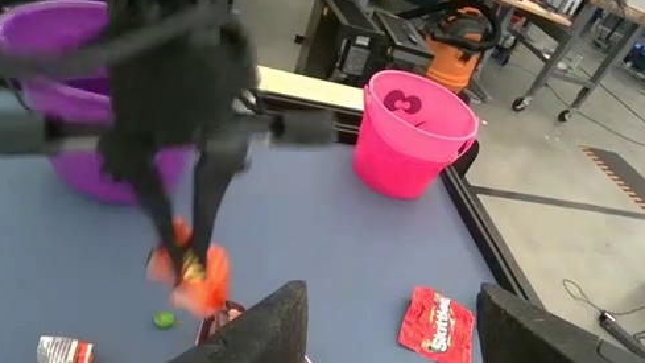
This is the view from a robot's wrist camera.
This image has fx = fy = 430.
Seen from the camera, to align the gripper with the red candy wrapper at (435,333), should I move the red candy wrapper left or right?
[A] left
[B] right
[A]
The purple basket at (49,27) never gets reached by a sideways scan starting at the image centre if the scan goes which way, left or right?
[A] left
[B] right
[B]
Hit the red candy wrapper sideways toward the nearest side edge of the frame. Which way is that, left or right?
[A] left
[B] right
[B]
If this photo were rotated 180 degrees, which side would the purple basket at (49,27) be on, right or left?
[A] left
[B] right
[B]
